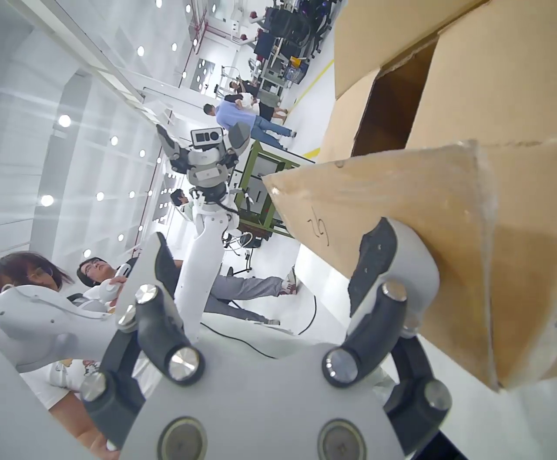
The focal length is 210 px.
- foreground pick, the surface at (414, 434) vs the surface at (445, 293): the surface at (414, 434)
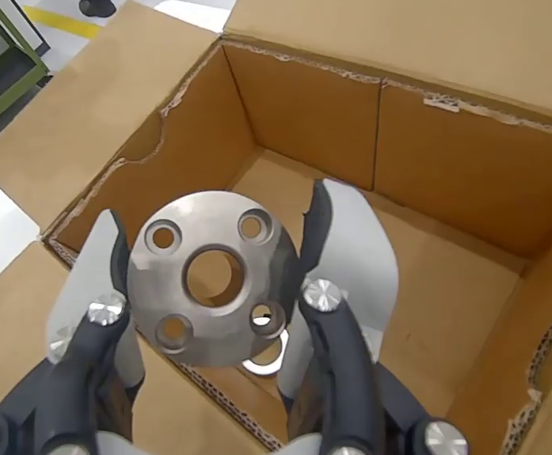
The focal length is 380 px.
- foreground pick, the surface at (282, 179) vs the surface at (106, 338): the surface at (106, 338)
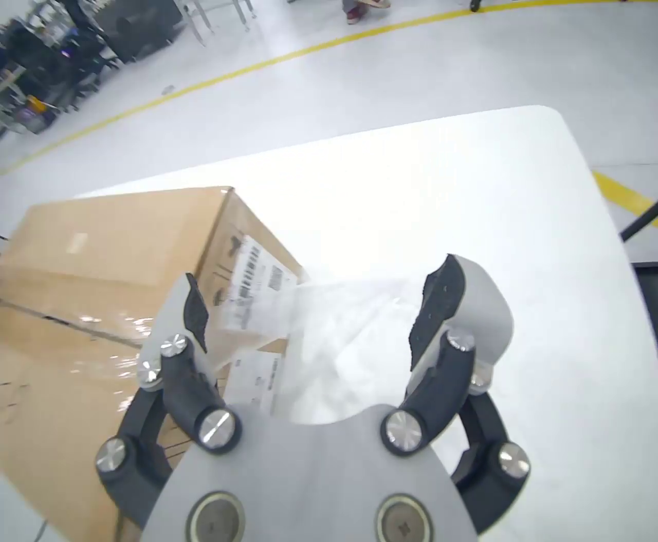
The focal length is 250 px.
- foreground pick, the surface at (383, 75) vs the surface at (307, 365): the surface at (307, 365)
